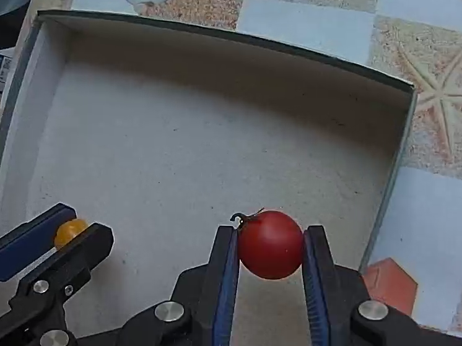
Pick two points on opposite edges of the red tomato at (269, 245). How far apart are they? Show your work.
Real size ≈ 2.2 cm
Opposite edges: (265, 210), (274, 279)
Size in pixels = √((274 - 265)² + (279 - 210)²) = 70 px
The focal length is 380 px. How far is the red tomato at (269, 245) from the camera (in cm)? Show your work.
Depth = focal length × real size / size in pixels = 380 × 2.2 / 70 = 11.9 cm
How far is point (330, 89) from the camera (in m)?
0.158
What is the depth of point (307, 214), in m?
0.159
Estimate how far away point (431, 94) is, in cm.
15.0
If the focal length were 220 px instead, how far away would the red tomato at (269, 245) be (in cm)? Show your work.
Depth = focal length × real size / size in pixels = 220 × 2.2 / 70 = 6.9 cm
